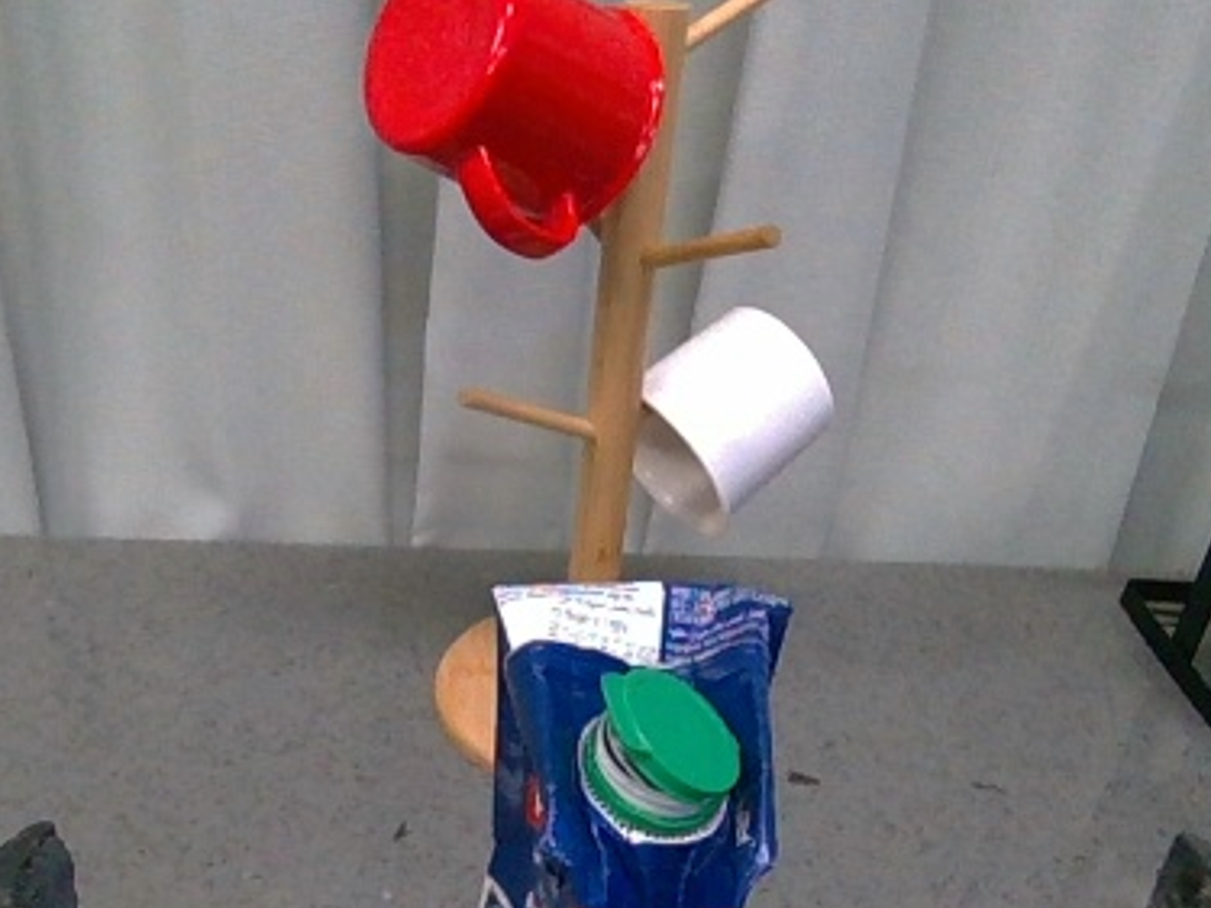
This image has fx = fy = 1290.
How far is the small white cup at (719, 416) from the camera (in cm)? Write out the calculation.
True span ≈ 8.6 cm
Opposite edges: (648, 488), (796, 340)
Apparent span = √((796 − 648)² + (488 − 340)²) = 209 px
Distance = focal length × true span ÷ apparent span = 1290 × 8.6 ÷ 209 = 53.1 cm
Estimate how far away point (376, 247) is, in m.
0.612
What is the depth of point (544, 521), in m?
0.696
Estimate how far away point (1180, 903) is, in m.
0.096
